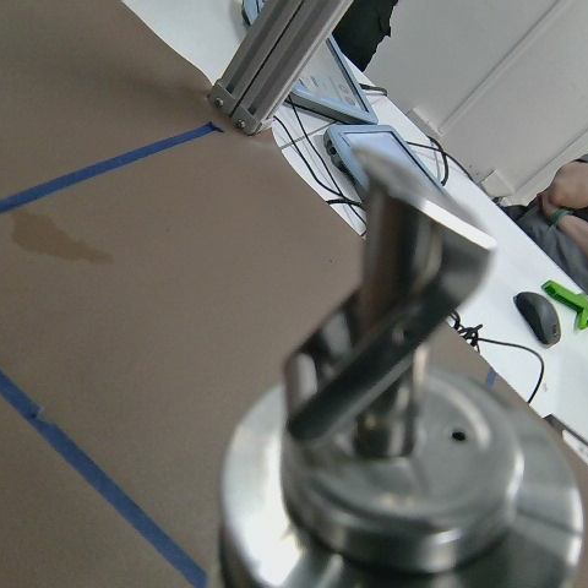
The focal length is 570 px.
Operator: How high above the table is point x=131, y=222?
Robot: 0.0 centimeters
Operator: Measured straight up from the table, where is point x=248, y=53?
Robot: 7.5 centimeters
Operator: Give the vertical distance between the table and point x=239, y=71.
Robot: 5.3 centimeters
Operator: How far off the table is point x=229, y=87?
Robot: 3.3 centimeters
